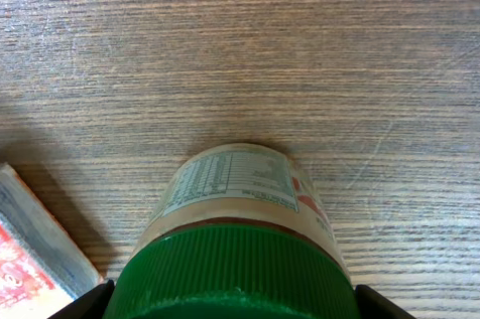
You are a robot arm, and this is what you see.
**What 3D move, in the hand's own frame, puts the fingertips on the green lid?**
About 0 mm right, 28 mm up and 27 mm back.

